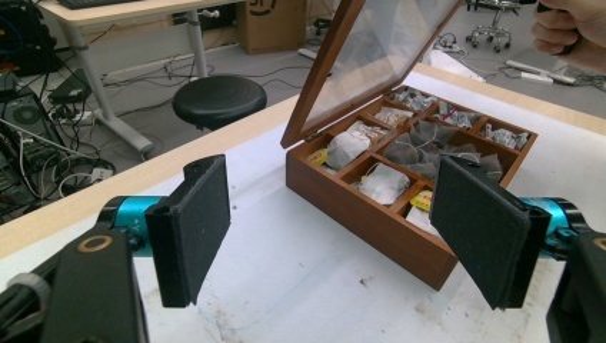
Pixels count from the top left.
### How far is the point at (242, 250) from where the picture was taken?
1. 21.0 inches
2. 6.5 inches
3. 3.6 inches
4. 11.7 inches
4. 11.7 inches

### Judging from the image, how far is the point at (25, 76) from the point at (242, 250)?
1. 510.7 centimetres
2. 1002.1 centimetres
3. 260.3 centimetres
3. 260.3 centimetres

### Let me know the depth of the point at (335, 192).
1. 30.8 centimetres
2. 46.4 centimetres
1. 30.8 centimetres

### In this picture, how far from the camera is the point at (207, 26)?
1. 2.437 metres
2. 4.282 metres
1. 2.437 metres

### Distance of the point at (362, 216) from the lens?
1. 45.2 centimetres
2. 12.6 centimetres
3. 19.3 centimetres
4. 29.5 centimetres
4. 29.5 centimetres

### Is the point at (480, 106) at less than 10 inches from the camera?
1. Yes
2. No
2. No

